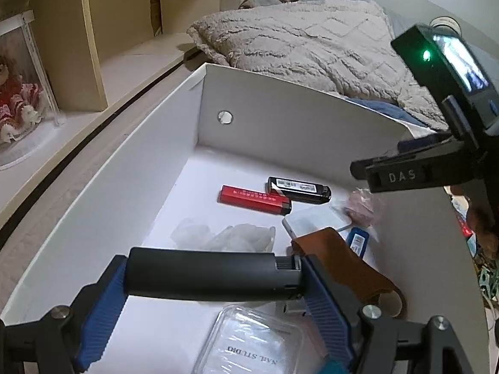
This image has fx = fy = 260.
How wide does the hand have to open to take the black lighter at [211, 275]? A rough figure will do. Spell it out.
Answer:
Two centimetres
Measure the white box at [211, 94] to the black lighter at [211, 275], straight line. A rough figure will do. Spell it out.
Answer:
Twenty-five centimetres
